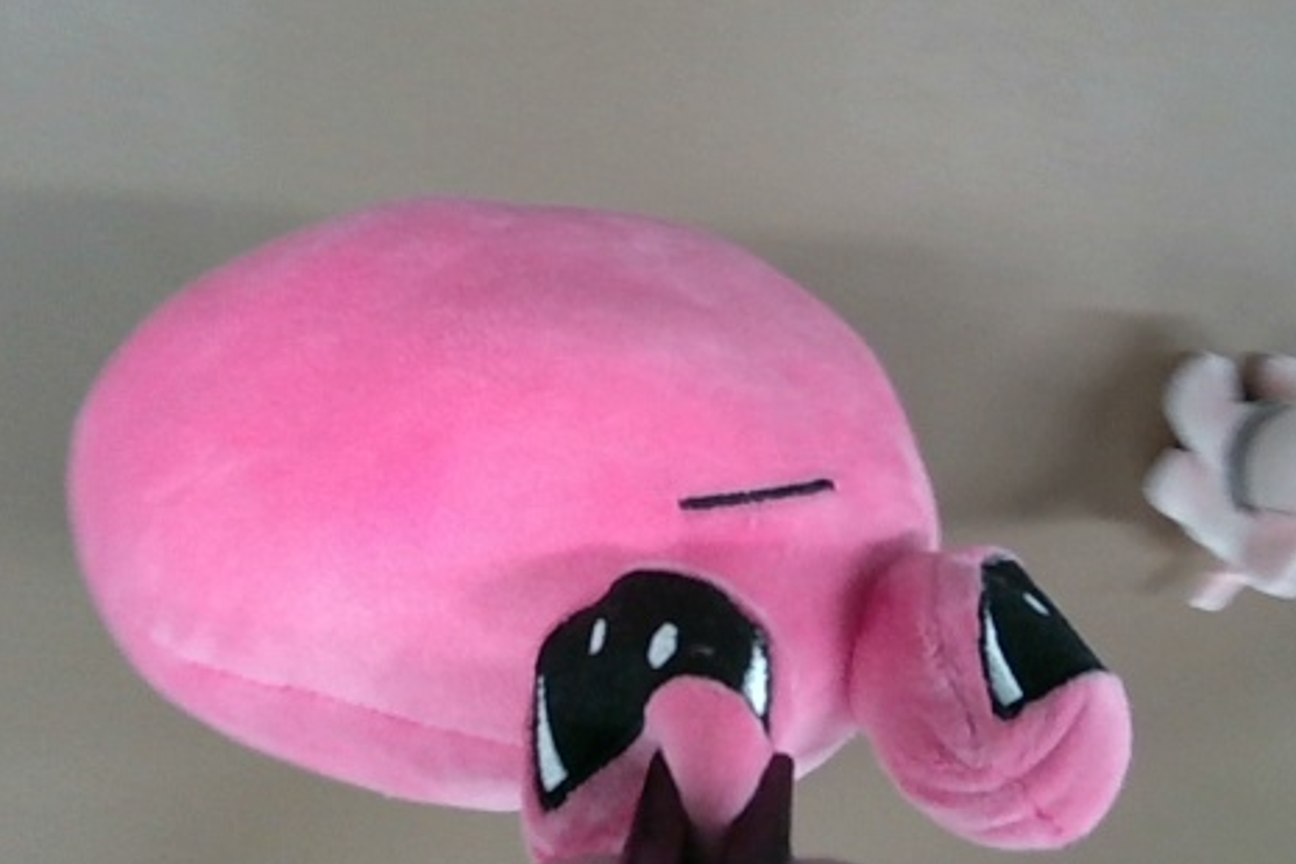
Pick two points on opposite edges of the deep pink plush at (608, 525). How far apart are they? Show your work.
Physical size ≈ 15.6 cm
Endpoints: (77, 535), (935, 520)
Size in the image = sqrt((935 - 77)^2 + (535 - 520)^2) = 858 px
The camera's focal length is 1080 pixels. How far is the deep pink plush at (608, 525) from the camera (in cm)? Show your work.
Distance from the camera = focal length * physical size / size in the image = 1080 * 15.6 / 858 = 19.6 cm
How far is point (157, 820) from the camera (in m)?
0.531
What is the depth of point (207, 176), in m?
0.451
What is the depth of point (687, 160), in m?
0.501
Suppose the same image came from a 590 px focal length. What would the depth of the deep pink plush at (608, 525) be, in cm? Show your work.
Distance from the camera = focal length * physical size / size in the image = 590 * 15.6 / 858 = 10.7 cm
